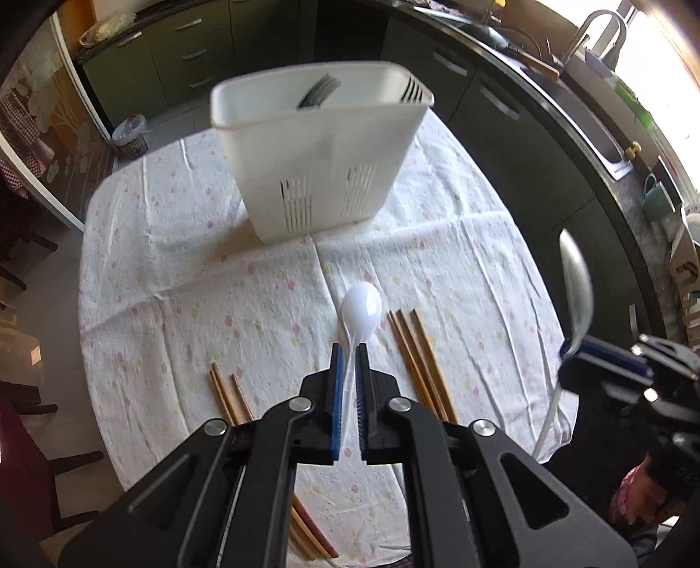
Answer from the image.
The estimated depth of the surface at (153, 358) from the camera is 217 millimeters.
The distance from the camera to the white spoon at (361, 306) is 254 millimeters.
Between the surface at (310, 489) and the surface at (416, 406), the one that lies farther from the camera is the surface at (310, 489).
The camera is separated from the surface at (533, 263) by 309 millimeters.
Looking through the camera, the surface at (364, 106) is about 134 millimeters away.
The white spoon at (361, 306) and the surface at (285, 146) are 158 millimeters apart.
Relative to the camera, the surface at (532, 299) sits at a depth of 290 millimeters.
